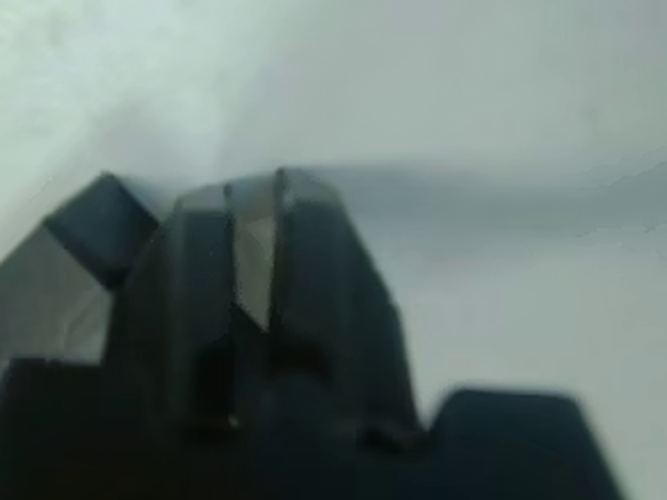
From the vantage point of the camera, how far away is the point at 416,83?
0.355 feet

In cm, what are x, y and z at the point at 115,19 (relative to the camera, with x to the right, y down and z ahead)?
(-3.5, -3.8, 10.6)

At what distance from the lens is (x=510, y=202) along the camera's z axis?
0.115 meters

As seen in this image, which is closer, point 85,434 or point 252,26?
point 85,434

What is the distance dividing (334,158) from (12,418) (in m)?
0.074

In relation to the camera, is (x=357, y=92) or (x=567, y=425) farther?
(x=357, y=92)

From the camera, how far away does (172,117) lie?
11.3 cm

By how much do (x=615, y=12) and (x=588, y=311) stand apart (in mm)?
49

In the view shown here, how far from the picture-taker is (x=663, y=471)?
134 mm

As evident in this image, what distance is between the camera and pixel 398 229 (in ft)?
0.387

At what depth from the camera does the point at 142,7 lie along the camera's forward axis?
106mm

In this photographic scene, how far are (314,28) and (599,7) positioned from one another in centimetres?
4.1

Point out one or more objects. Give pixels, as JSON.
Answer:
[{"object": "lid", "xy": [1, 350]}]

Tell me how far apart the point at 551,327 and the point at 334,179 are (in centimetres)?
4.6

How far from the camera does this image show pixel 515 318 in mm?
123

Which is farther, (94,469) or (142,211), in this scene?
(142,211)

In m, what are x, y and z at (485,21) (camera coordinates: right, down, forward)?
(0.022, -0.034, 0.104)

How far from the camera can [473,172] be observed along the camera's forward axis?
113 mm
